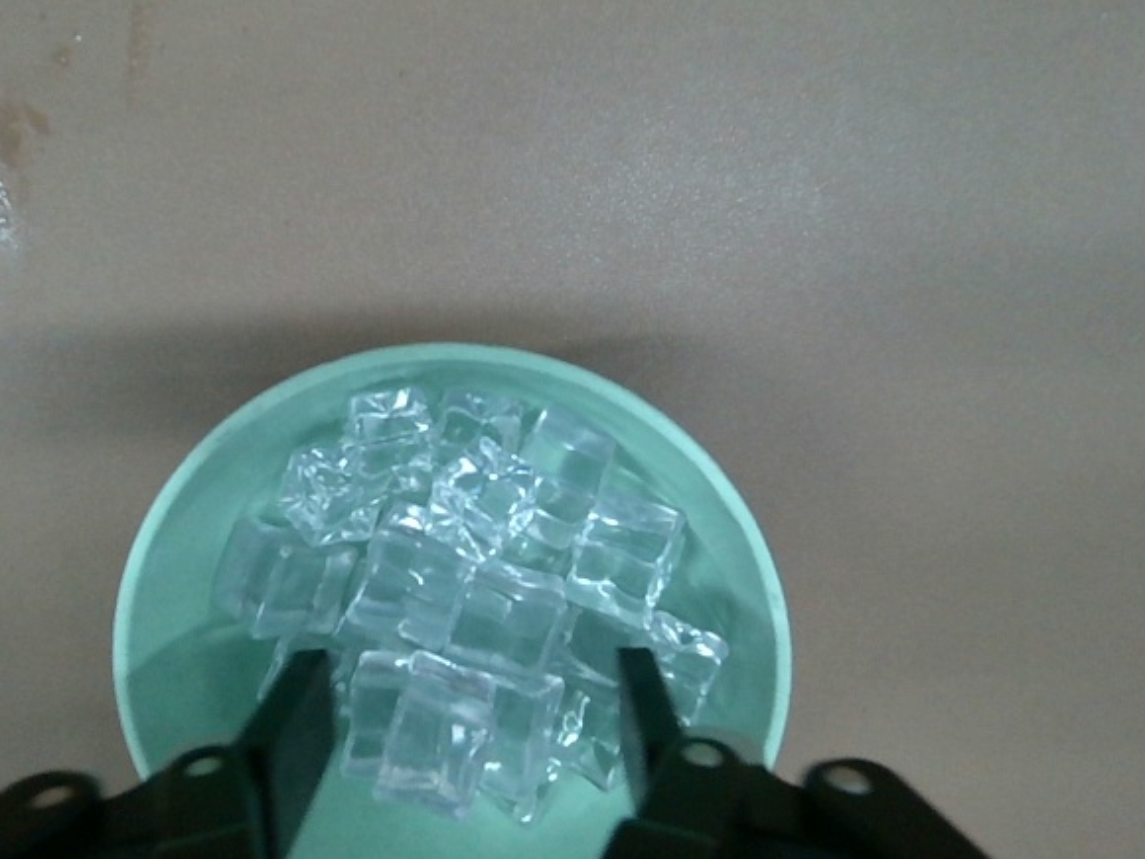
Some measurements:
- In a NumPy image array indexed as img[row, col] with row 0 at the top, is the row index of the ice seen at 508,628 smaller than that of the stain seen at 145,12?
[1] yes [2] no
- 2
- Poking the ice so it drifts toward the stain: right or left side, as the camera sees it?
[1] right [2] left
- 1
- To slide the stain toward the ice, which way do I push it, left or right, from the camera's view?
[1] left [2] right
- 2
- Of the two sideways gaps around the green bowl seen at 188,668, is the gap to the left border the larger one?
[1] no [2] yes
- 1
